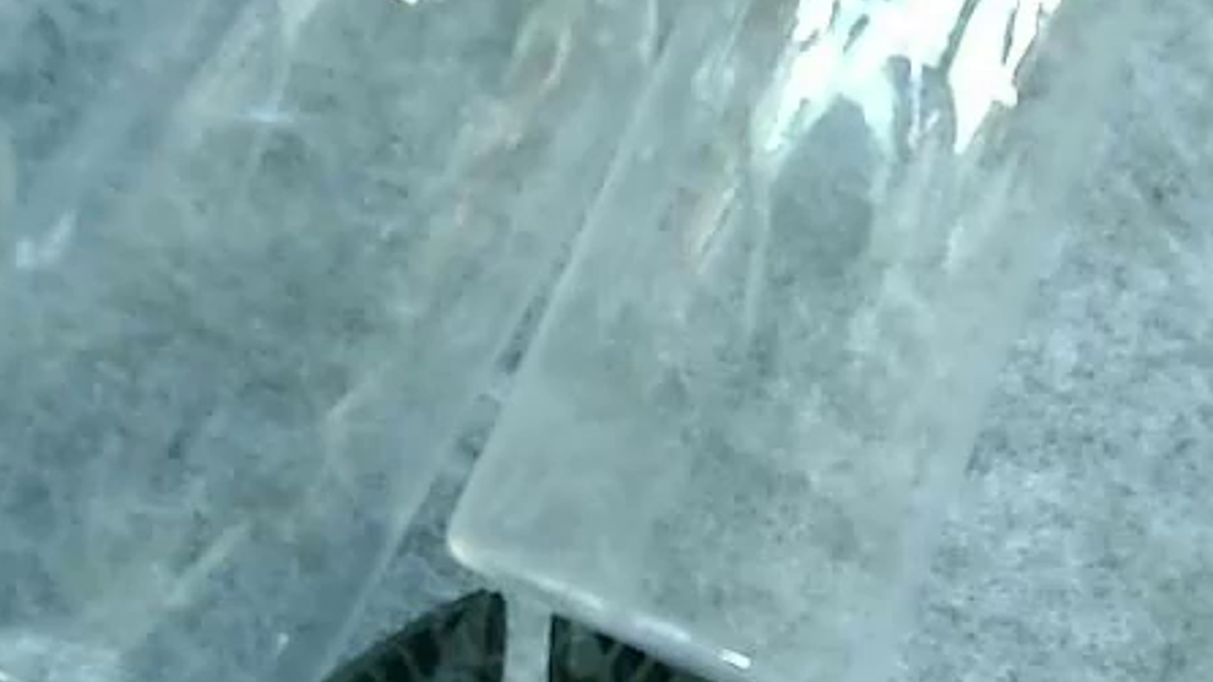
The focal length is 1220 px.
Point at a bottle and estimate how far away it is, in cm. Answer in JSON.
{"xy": [724, 457], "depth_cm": 13.5}
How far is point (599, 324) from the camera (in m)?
0.134
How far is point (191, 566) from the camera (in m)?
0.125
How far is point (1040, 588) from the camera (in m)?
0.142
